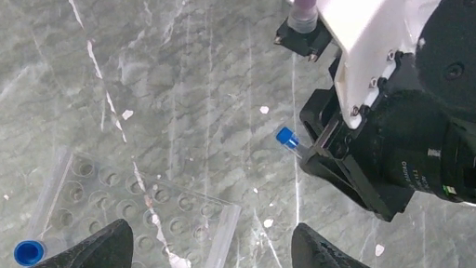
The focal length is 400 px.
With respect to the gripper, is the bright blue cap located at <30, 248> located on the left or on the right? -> left
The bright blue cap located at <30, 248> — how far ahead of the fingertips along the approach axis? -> about 24 millimetres
